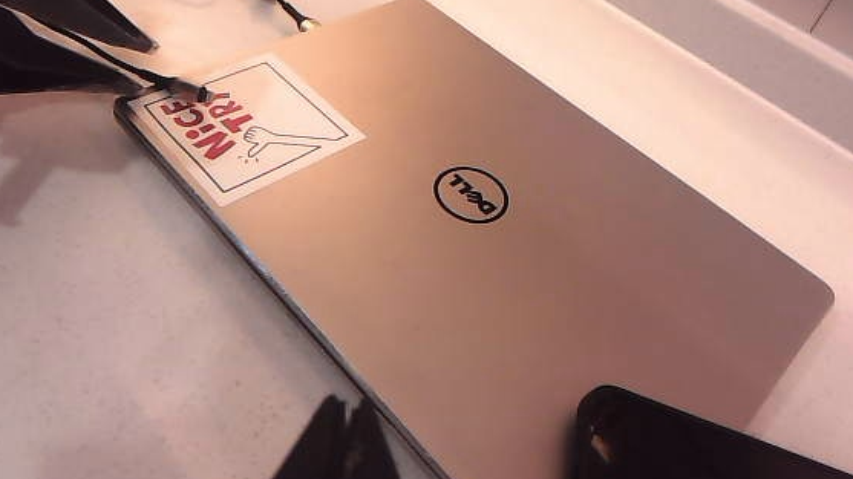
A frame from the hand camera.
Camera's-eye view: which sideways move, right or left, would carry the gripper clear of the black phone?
Left.
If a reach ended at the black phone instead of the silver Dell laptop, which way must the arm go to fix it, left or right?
Left.
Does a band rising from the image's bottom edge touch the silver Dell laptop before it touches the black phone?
No.
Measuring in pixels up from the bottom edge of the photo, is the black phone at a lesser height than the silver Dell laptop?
Yes.
